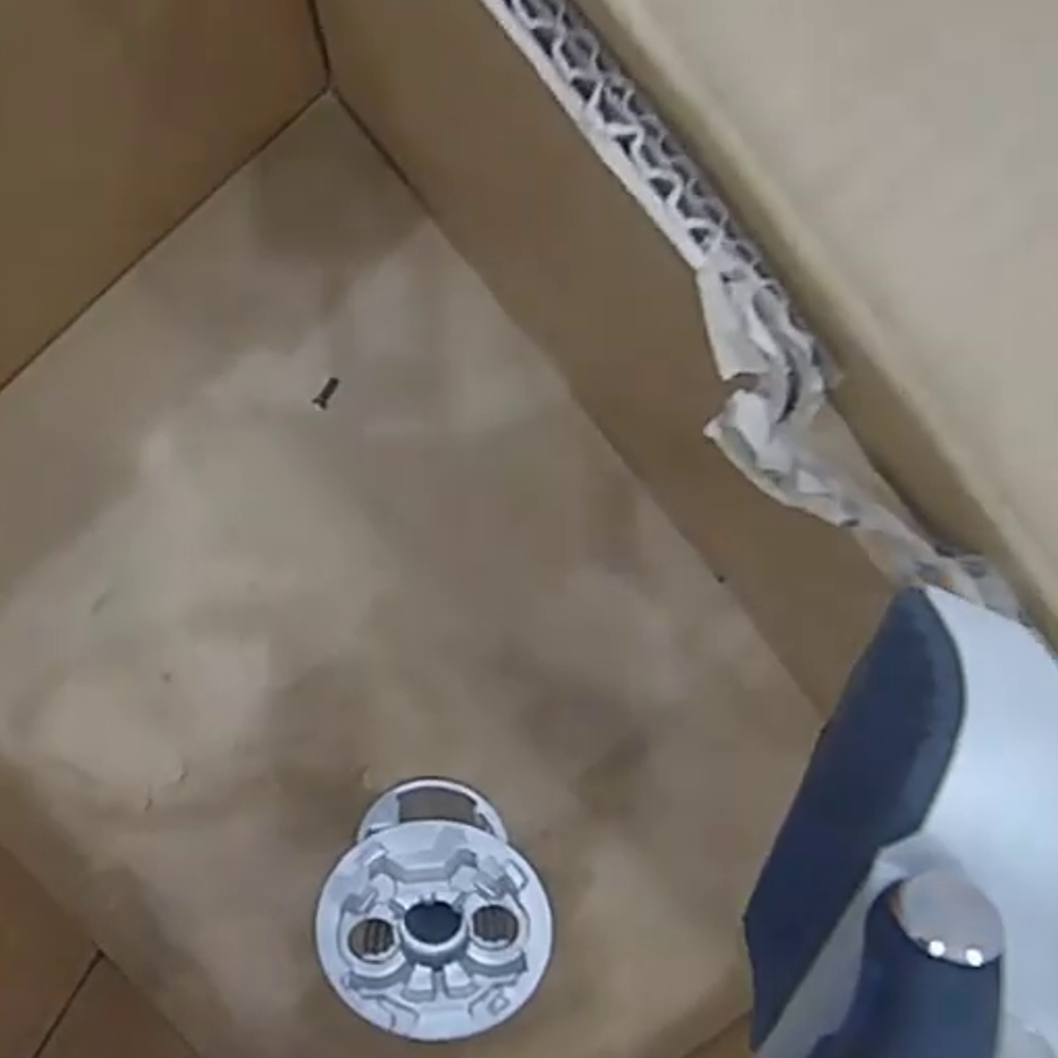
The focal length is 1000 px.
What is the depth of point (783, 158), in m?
0.12
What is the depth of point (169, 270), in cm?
27.6
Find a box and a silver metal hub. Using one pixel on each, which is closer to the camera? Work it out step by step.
Box: pixel (322, 191), depth ≈ 27.3 cm
Silver metal hub: pixel (432, 922), depth ≈ 23.9 cm
Compare the depths: 23.9 < 27.3
Closer: silver metal hub
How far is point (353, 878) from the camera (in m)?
0.24
